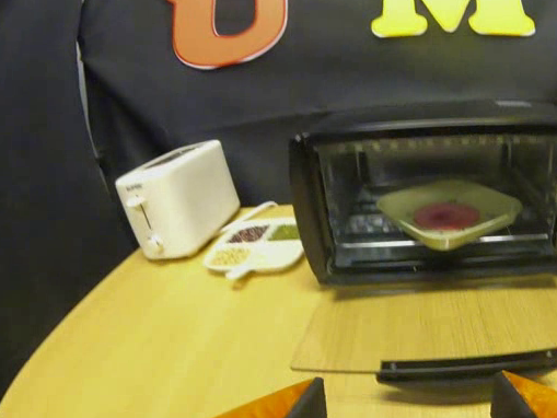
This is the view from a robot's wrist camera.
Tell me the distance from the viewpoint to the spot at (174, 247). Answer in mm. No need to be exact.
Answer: ~511mm
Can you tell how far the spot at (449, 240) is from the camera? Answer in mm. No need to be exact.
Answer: ~300mm
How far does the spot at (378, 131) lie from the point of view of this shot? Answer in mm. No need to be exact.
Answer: ~287mm
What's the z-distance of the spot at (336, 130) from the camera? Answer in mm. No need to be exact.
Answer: ~306mm
